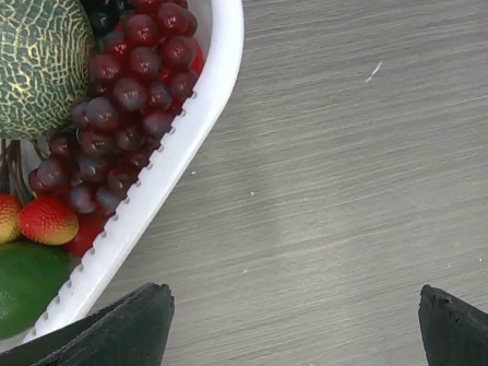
Operator: Cropping away the half of the image with the melon, which half would be kept, right or left? Answer in JSON.
Robot: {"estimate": "right"}
Operator: Imagine wiping the image blank with a sideways stroke beginning at the left border. Does the melon vanish ahead of the centre point? Answer in JSON.
Robot: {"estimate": "yes"}
